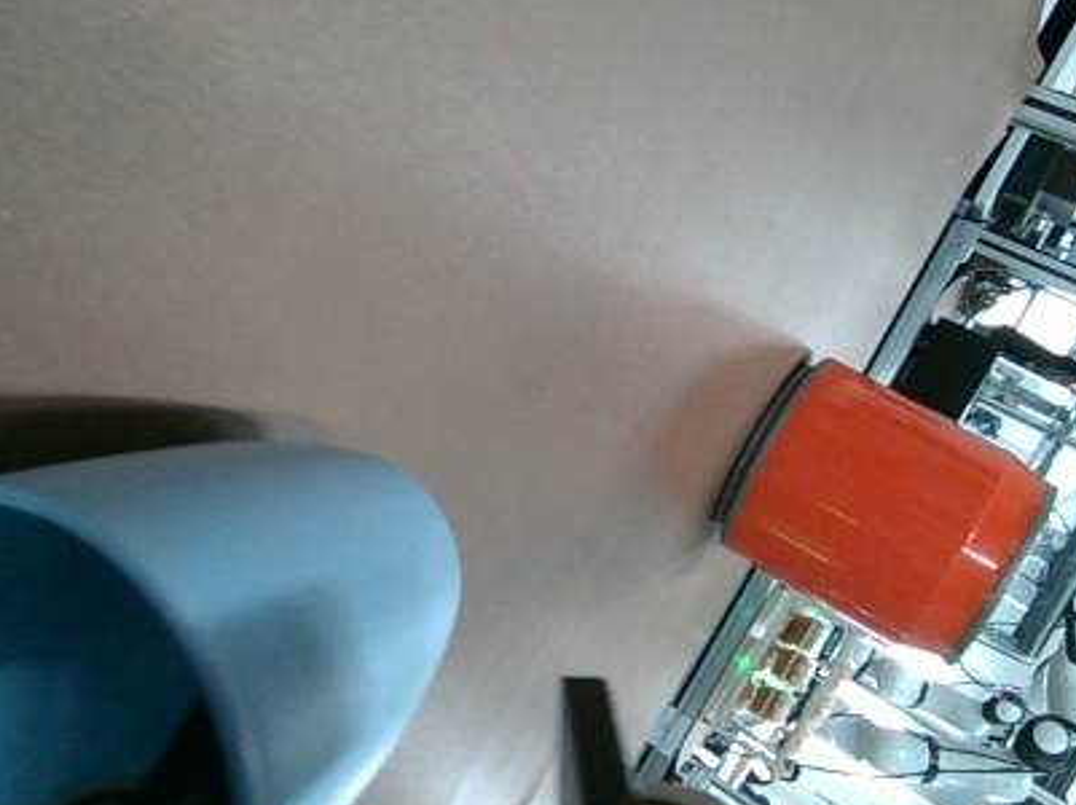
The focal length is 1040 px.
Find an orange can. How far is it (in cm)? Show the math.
Pixel: (876, 505)
Edges: (827, 603), (933, 413)
Apparent span = sqrt((933 - 827)^2 + (603 - 413)^2) = 218 px
Real span: about 17.1 cm
Distance from the camera = focal length * real span / apparent span = 1040 * 17.1 / 218 = 81.6 cm
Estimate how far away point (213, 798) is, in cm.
13.5
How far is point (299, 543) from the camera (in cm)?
15.8
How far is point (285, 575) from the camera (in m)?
0.150
